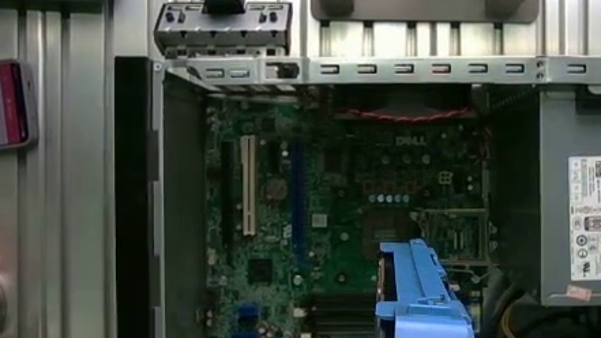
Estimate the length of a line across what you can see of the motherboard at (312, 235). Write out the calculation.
Actual size ≈ 24.2 cm
Endpoints: (208, 235), (489, 237)
Size in pixels = √((489 − 208)² + (237 − 235)²) = 281 px
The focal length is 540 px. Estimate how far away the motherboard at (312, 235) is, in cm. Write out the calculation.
Depth = focal length × actual size / size in pixels = 540 × 24.2 / 281 = 46.5 cm
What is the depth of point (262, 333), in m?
0.46
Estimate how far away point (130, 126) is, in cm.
31.7
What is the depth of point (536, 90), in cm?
34.2
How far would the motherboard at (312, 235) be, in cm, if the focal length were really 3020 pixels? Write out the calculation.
Depth = focal length × actual size / size in pixels = 3020 × 24.2 / 281 = 260.1 cm
